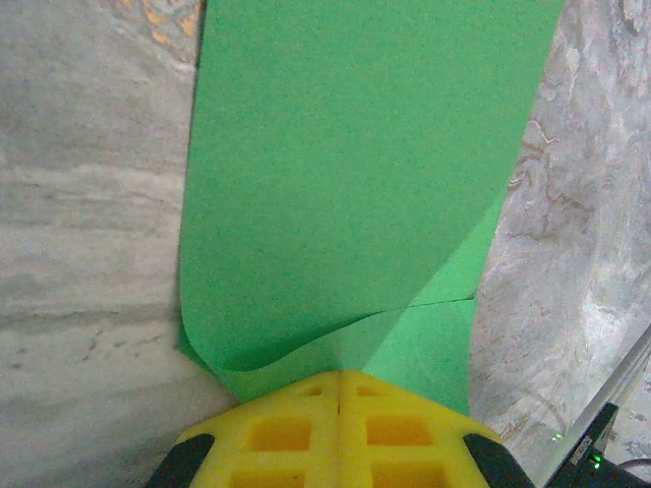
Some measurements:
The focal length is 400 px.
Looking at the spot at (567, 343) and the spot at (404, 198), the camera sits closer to the spot at (404, 198).
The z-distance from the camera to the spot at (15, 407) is 5.1 cm.
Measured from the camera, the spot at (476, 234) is 12.1 cm away.
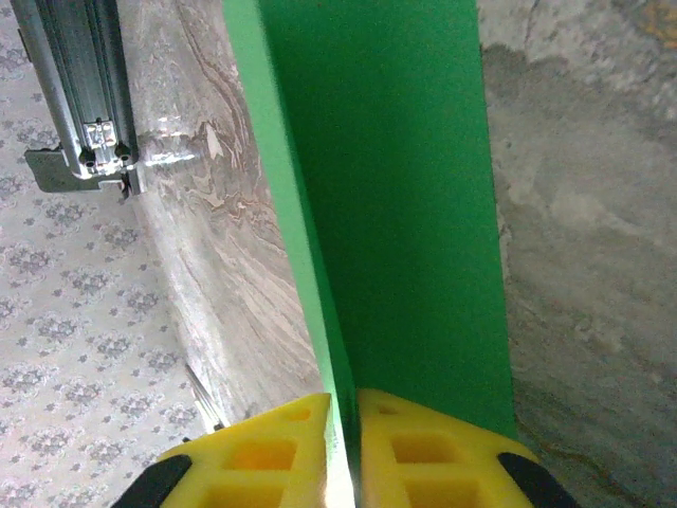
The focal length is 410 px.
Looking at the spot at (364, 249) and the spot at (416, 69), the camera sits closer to the spot at (416, 69).
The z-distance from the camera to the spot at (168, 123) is 28.0 cm.
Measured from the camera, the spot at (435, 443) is 7.2 cm away.
